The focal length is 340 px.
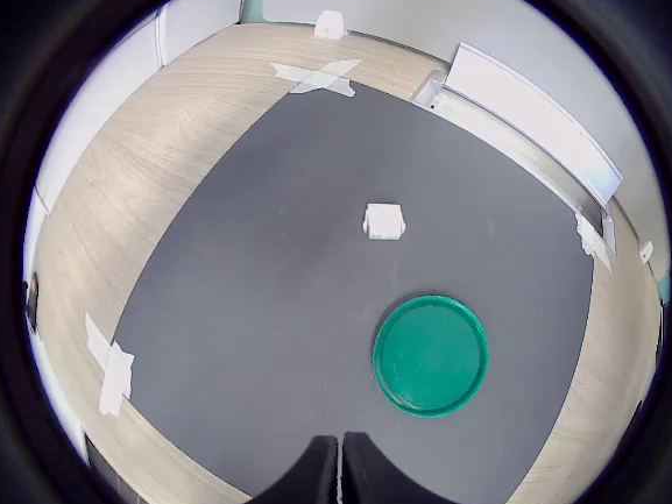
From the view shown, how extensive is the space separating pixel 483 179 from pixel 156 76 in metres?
0.527

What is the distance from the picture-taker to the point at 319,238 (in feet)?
0.796

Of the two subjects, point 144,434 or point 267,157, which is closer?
point 144,434

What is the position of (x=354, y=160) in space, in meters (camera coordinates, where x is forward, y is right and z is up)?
(0.272, 0.015, 0.079)

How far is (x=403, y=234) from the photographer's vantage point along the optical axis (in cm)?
24.8

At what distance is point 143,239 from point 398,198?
0.224m

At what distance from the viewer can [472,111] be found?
1.139ft

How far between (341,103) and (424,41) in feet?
0.587

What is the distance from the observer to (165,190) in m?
0.256

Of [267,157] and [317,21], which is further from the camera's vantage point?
[317,21]

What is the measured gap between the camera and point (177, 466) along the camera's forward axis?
6.45 inches

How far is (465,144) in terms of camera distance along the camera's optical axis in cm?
29.2

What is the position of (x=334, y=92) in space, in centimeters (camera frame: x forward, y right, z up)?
(31.0, -0.3, 17.2)

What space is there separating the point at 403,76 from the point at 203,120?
240mm

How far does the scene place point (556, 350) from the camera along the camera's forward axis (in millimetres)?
214

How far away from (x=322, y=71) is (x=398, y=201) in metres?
0.203

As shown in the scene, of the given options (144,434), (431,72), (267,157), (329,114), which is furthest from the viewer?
(431,72)

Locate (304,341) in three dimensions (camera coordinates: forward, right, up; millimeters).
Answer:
(214, -21, -59)

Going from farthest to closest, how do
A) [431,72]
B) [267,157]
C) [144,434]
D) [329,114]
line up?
[431,72], [329,114], [267,157], [144,434]

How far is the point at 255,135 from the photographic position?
281mm

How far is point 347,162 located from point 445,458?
9.97 inches

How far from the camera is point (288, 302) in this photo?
22.3 centimetres
